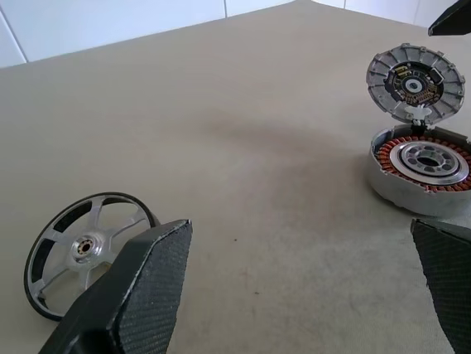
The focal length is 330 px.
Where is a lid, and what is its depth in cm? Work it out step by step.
Position in the image: (415, 83)
Edges: (366, 73), (462, 96)
Apparent size = √((462 − 366)² + (96 − 73)²) = 99 px
Real size ≈ 8.6 cm
Depth = focal length × real size ÷ apparent size = 330 × 8.6 ÷ 99 = 28.7 cm
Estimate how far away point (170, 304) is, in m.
0.083
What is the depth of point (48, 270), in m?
0.201
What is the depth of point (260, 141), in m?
0.326
